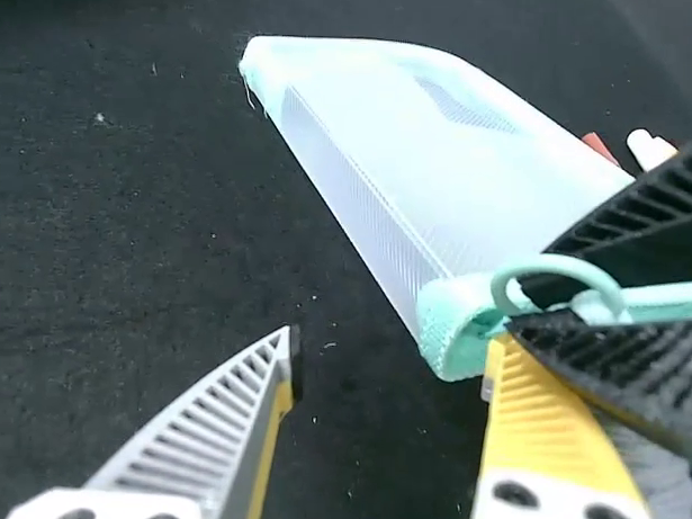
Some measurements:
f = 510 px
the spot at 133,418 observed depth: 20.4 cm
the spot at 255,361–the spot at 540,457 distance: 6.3 cm
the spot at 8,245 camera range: 26.0 cm
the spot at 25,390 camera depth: 21.2 cm
